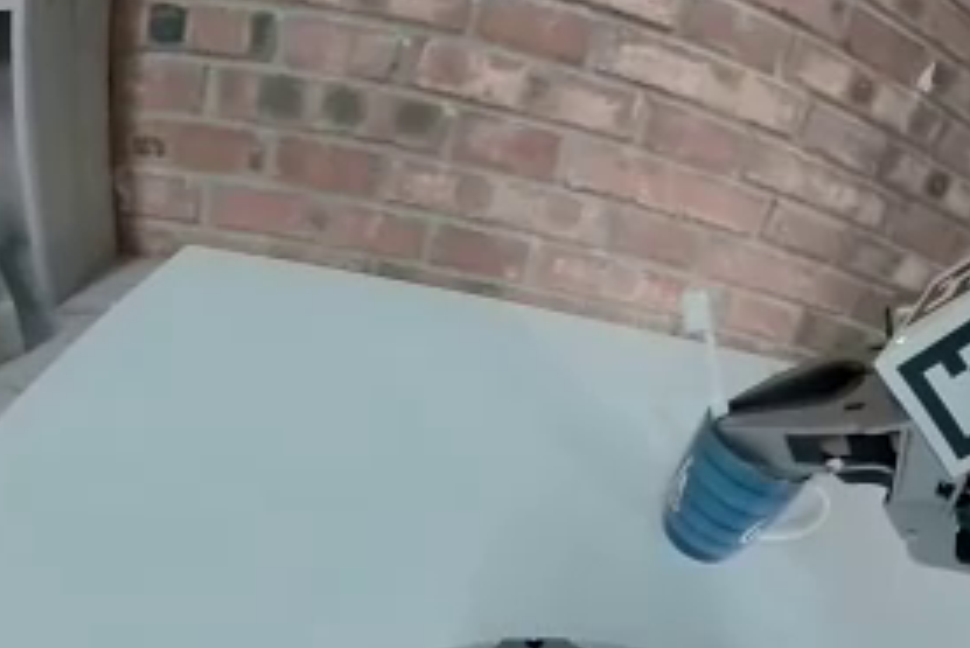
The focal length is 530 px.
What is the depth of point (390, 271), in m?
0.56
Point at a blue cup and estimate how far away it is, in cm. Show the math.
Location: (726, 502)
Opposite edges: (677, 473), (761, 530)
Apparent size = √((761 − 677)² + (530 − 473)²) = 102 px
Physical size ≈ 6.2 cm
Distance = focal length × physical size / apparent size = 530 × 6.2 / 102 = 32.2 cm
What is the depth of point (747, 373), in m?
0.61
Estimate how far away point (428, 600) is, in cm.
27.2
